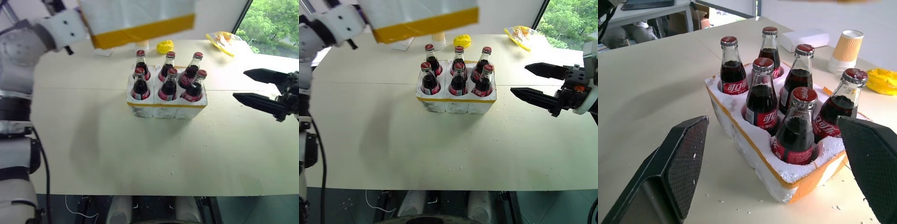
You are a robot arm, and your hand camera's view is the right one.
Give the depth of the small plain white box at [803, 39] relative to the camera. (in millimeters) ~624 millimeters
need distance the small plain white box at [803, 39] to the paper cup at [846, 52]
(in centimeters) ~16.5 centimeters
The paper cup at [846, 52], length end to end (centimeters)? ~13.1 centimeters
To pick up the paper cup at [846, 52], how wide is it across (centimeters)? ~7.0 centimeters
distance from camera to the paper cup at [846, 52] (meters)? ~0.506 meters
